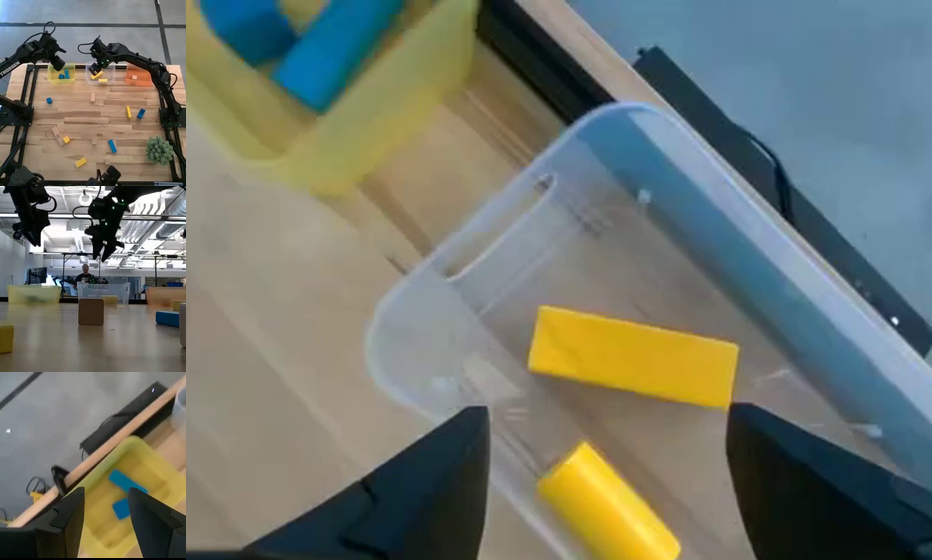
Is the yellow bar seen at column 630, row 355 at a distance of less than 0.29m from the tips of the gripper fingers? Write 1 for yes and 0 for no.
1
